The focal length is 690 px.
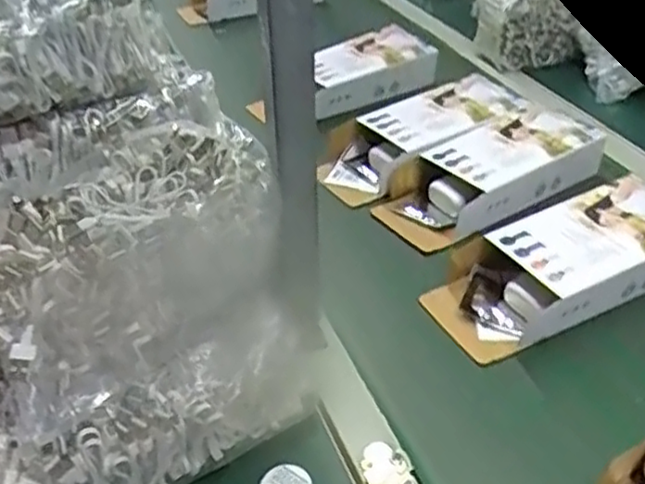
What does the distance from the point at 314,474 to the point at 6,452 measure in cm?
19.6

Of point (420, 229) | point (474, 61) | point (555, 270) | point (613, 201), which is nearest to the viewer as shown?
point (555, 270)

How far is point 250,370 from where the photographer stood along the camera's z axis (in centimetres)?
44.2

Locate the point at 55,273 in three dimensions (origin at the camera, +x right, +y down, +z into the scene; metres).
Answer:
(-0.162, 0.019, 0.418)

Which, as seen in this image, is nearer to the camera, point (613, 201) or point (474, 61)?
point (613, 201)

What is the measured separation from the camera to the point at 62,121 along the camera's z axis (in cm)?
52.0

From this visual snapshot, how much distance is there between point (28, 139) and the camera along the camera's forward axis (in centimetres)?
50.6

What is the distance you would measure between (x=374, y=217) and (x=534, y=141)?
187mm

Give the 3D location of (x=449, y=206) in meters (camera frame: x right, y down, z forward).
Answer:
(0.130, -0.036, 0.702)

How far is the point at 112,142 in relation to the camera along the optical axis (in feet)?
1.710

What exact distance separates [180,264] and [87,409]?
0.104 m

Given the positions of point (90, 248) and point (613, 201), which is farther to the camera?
point (613, 201)

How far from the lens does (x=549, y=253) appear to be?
0.587m

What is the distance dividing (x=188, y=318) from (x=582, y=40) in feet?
2.454

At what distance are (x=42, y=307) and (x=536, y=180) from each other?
0.486m

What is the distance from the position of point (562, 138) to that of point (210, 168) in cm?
40.8

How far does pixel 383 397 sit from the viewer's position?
52.0 centimetres

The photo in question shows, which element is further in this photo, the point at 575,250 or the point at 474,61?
the point at 474,61

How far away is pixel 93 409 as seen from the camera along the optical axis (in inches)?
16.41

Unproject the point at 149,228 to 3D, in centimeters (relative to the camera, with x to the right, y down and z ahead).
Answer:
(-11.2, -0.9, 44.9)

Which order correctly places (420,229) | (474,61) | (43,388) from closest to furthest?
(43,388) → (420,229) → (474,61)

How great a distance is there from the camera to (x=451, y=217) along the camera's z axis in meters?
0.698

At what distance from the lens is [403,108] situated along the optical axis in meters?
0.809
